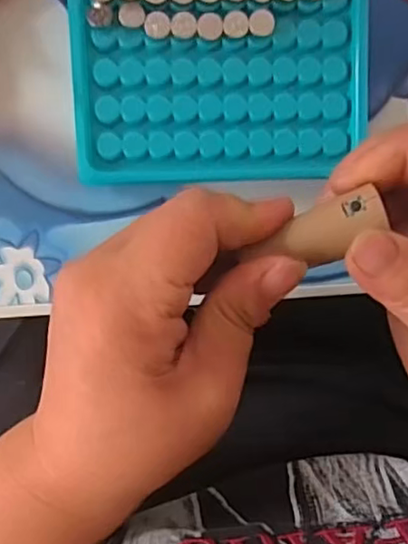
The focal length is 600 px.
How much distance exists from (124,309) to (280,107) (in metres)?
0.152

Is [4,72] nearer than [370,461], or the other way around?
[370,461]

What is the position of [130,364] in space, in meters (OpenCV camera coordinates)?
(-0.023, 0.029, 0.178)

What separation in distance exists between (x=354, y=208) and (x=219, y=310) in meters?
0.055

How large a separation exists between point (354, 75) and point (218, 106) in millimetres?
64

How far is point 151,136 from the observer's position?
0.281 m

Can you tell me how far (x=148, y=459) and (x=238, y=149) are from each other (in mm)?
155

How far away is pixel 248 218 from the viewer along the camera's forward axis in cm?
19.8

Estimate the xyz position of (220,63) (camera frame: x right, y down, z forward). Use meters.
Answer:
(0.007, -0.092, 0.284)

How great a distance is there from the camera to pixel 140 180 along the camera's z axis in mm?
284

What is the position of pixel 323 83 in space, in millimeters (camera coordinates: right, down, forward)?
(54, -85, 293)

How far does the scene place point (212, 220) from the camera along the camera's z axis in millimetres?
188

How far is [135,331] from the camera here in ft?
0.580

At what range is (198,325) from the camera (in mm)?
200

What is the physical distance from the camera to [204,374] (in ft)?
0.618

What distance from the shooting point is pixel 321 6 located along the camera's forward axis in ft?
0.956

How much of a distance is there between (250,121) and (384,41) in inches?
3.16

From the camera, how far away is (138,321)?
17.7cm

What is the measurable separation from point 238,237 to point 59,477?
10.2cm

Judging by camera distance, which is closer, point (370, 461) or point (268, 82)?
point (370, 461)
